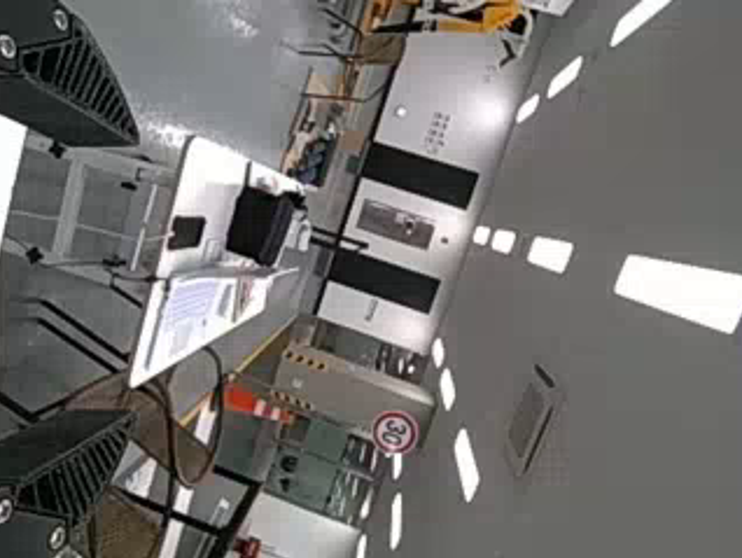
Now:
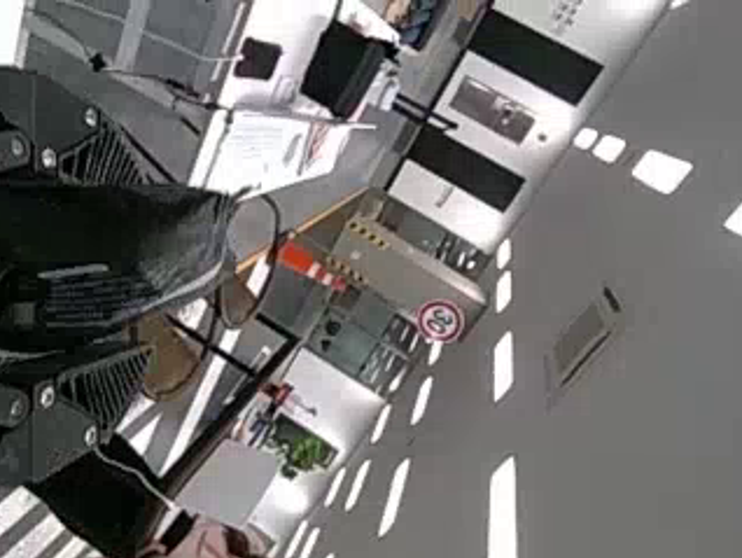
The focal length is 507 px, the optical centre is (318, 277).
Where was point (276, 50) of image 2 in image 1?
[200, 220]
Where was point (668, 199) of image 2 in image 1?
[563, 277]
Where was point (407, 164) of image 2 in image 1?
[329, 286]
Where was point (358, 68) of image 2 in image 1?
[273, 222]
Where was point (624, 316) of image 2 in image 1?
[559, 390]
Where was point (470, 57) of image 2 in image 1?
[365, 183]
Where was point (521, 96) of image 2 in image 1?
[417, 209]
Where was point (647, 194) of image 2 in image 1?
[545, 276]
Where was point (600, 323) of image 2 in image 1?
[542, 401]
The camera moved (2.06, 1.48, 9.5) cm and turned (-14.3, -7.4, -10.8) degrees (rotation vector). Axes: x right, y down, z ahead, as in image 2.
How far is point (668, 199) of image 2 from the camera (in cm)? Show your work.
In image 1: (563, 277)
Lens distortion: small
With the camera's turn undone = (563, 277) rotated by (14.3, 7.4, 10.8) degrees = (663, 201)
Shift in x = 663 - 668 = -5 px, too small to triangulate
Depth: about 414.9 cm
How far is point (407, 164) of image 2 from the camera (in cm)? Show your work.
In image 1: (329, 286)
Lens distortion: small
With the camera's turn undone = (329, 286) rotated by (14.3, 7.4, 10.8) degrees = (407, 166)
Shift in y = 166 - 164 = 2 px, too small to triangulate
Depth: about 889.5 cm
